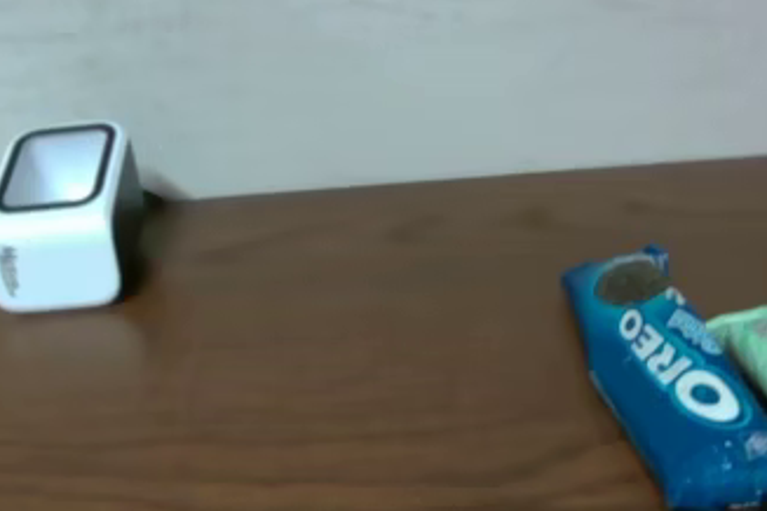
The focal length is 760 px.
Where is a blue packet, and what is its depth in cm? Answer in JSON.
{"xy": [721, 458], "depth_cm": 29.3}
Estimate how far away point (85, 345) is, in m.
0.454
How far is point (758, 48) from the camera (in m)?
0.550
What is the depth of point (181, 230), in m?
0.579
